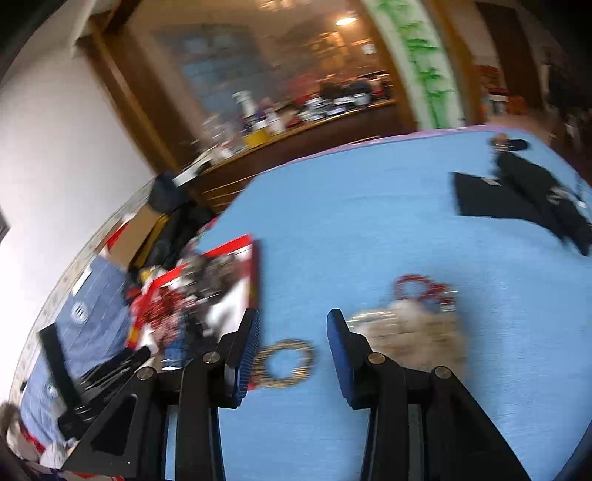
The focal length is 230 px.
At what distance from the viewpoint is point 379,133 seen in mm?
644

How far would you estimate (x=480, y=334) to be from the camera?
0.137m

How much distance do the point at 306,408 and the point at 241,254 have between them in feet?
0.914

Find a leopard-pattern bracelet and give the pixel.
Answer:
(285, 365)

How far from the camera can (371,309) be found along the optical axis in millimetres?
215

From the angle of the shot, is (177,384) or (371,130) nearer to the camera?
(177,384)

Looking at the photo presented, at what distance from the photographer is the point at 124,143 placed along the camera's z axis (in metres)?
1.166

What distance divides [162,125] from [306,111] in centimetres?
92.5

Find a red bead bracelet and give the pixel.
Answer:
[418, 287]

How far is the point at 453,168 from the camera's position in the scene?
311mm

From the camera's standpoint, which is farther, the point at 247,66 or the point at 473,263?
the point at 247,66

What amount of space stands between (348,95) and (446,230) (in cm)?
64.1

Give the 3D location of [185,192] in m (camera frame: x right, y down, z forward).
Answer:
(-0.674, -0.397, 1.290)

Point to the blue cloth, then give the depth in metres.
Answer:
[352,222], 0.332 metres

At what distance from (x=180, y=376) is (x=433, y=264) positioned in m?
0.246

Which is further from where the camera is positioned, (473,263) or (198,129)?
(198,129)

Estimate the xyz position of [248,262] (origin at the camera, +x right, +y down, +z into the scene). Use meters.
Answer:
(-0.065, 0.011, 0.332)

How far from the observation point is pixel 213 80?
2.875ft

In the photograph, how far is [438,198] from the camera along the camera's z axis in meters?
0.279

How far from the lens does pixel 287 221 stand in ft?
1.372
